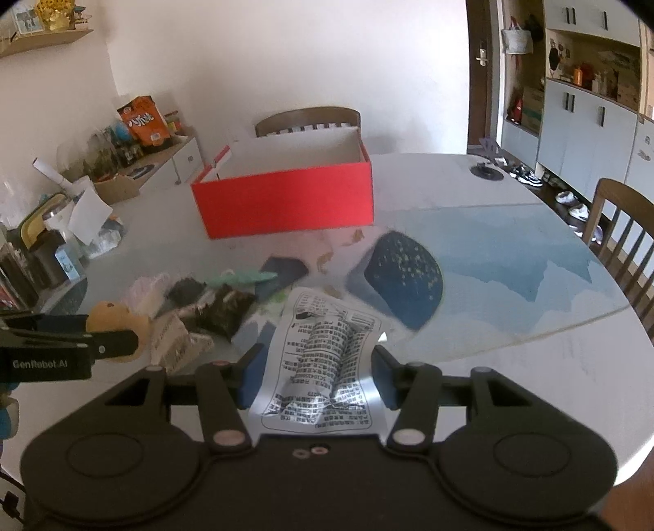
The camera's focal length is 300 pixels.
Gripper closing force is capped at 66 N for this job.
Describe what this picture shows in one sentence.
A black gripper reaches over a rounded table holding an open red box, a printed white packet and a pile of crumpled wrappers, with chairs and white cabinets around the room.
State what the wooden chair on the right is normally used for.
It is used for sitting on.
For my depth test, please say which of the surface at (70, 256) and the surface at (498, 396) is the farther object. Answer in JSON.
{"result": "surface at (70, 256)"}
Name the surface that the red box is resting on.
A pale, patterned tabletop
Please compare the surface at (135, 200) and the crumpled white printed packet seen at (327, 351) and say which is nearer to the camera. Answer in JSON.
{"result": "crumpled white printed packet seen at (327, 351)"}
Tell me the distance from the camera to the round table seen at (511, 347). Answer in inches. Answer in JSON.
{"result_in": 10.9}
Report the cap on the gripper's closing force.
66 N
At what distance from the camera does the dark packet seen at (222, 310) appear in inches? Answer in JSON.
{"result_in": 13.0}
